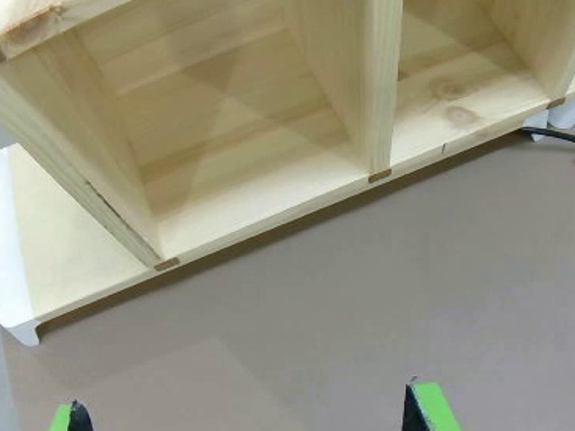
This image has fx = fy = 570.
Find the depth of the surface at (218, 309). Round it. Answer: The surface at (218, 309) sits about 52 cm away.
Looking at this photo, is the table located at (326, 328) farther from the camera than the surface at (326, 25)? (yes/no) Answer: Yes.
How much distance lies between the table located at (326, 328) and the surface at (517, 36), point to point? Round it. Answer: About 33 cm apart.
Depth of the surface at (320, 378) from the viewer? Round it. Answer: Looks like 47 cm.
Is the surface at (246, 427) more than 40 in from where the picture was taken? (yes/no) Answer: No.
